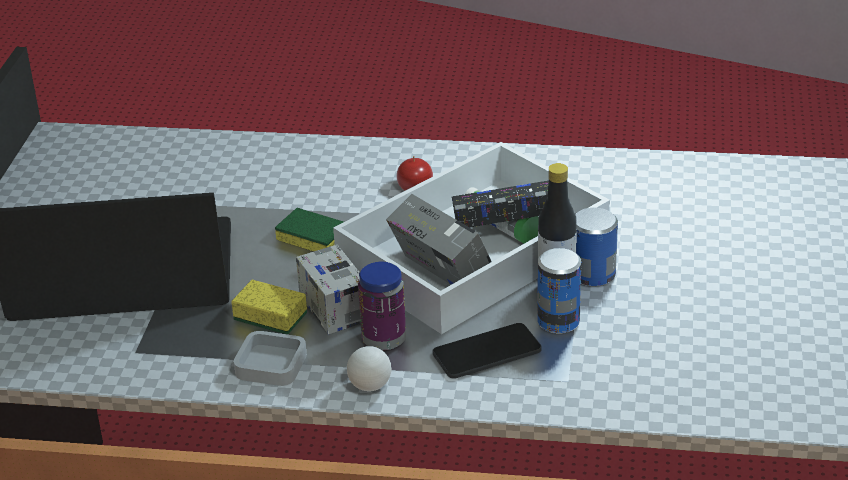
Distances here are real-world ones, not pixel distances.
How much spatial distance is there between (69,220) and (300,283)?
38.0cm

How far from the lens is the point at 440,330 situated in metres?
2.552

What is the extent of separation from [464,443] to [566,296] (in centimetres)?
114.5

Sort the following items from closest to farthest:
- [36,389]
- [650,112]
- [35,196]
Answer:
[36,389] → [35,196] → [650,112]

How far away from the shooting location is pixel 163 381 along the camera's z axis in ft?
8.148

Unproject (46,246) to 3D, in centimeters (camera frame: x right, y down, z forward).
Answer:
(-58.2, 1.0, 252.3)

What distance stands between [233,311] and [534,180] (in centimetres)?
59.0

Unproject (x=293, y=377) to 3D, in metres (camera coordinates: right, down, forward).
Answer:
(-0.197, 0.207, 2.469)

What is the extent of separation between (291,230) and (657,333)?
645mm

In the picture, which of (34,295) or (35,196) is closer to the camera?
(34,295)

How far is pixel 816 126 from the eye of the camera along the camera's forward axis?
181.95 inches

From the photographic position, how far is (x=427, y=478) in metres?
2.134

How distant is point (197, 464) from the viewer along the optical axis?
7.142ft

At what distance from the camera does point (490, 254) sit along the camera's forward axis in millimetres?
2721

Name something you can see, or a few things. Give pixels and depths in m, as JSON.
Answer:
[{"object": "laptop", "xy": [113, 256], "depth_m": 2.548}, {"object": "ball", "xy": [369, 368], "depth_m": 2.406}]

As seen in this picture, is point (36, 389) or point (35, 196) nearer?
point (36, 389)

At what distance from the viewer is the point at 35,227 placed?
8.190ft

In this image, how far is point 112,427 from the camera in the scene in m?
3.663
